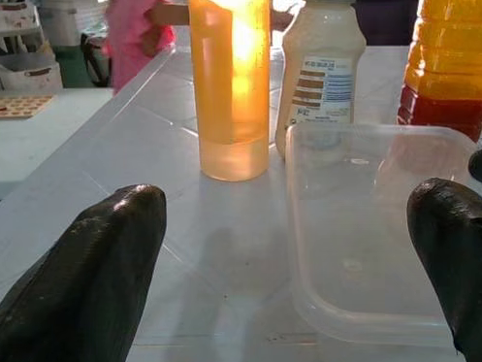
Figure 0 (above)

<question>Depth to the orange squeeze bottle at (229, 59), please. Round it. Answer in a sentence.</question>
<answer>The camera is 25 cm from the orange squeeze bottle at (229, 59).</answer>
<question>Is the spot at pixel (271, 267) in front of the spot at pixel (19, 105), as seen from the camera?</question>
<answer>Yes.</answer>
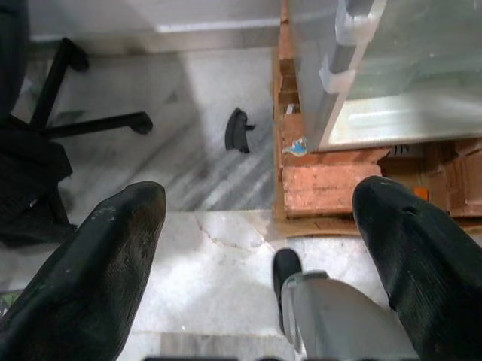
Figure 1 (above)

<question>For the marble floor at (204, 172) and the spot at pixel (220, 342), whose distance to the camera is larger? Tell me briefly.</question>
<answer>The marble floor at (204, 172), by depth.</answer>
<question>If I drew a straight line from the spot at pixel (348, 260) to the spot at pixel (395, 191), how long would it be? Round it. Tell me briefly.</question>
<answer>approx 67 cm</answer>
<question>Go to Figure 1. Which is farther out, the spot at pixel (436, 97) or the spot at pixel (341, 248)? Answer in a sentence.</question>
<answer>The spot at pixel (341, 248) is deeper.</answer>
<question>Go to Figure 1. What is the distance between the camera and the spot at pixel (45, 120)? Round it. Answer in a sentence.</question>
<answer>The camera is 80 cm from the spot at pixel (45, 120).</answer>
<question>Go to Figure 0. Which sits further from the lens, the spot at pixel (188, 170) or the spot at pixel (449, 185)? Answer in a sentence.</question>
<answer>The spot at pixel (188, 170) is more distant.</answer>
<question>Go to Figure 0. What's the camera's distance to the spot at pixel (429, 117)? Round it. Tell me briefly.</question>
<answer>Roughly 28 cm from the viewpoint.</answer>
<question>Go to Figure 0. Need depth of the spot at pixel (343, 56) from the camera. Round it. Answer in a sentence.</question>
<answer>The spot at pixel (343, 56) sits about 27 cm away.</answer>
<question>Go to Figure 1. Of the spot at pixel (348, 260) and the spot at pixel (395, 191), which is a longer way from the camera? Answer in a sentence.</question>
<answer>It's the spot at pixel (348, 260).</answer>
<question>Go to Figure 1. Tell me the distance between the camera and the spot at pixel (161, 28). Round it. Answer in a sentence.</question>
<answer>I'd say 83 cm.</answer>
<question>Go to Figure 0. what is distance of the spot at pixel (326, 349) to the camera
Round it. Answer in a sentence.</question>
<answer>Its depth is about 16 cm.</answer>
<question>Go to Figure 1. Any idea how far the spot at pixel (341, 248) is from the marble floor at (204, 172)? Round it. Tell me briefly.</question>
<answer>Somewhere around 38 cm.</answer>
